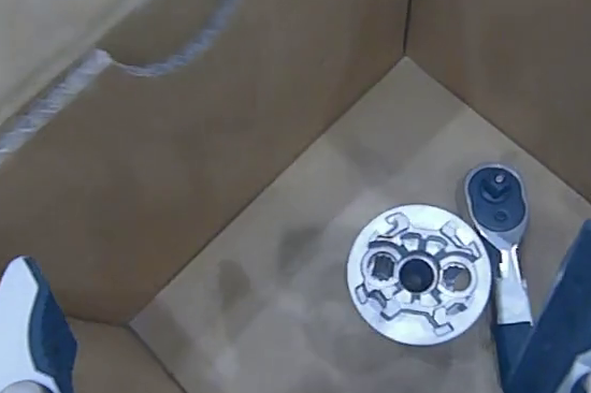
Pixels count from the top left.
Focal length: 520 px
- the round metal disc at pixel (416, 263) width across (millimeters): 60
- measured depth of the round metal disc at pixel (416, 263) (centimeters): 22.1
